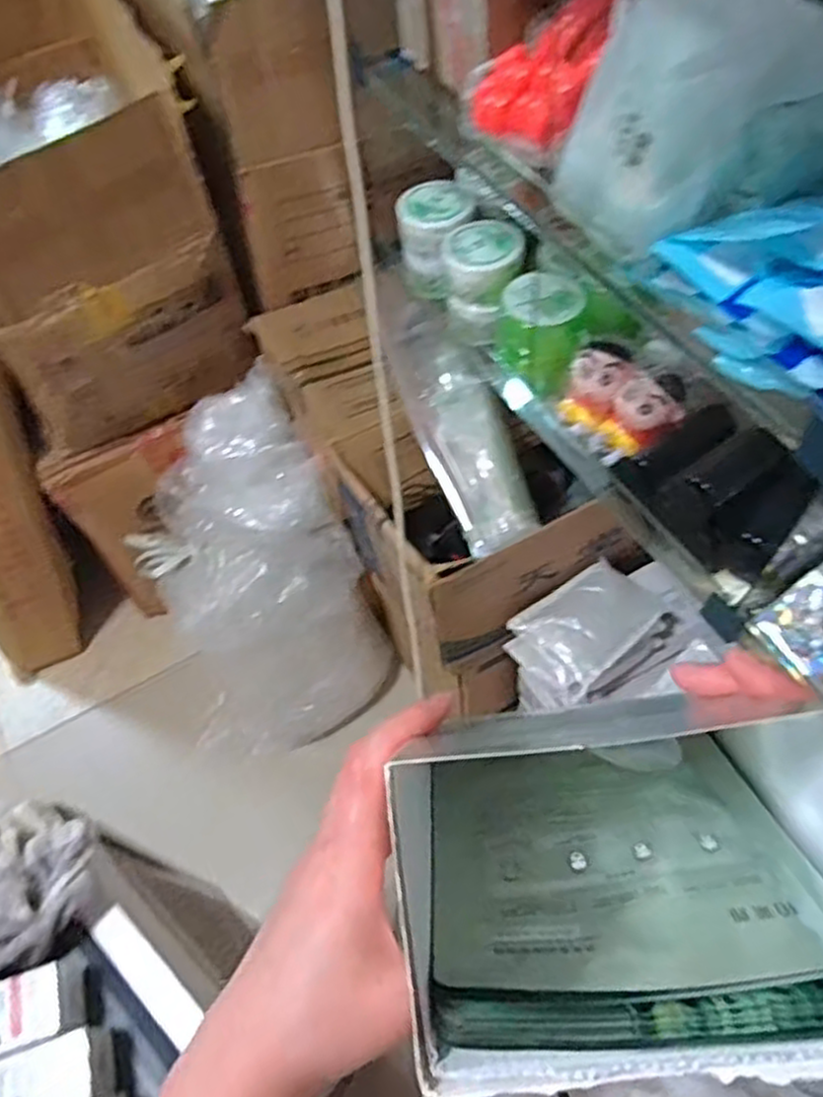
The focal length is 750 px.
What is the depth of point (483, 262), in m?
0.89
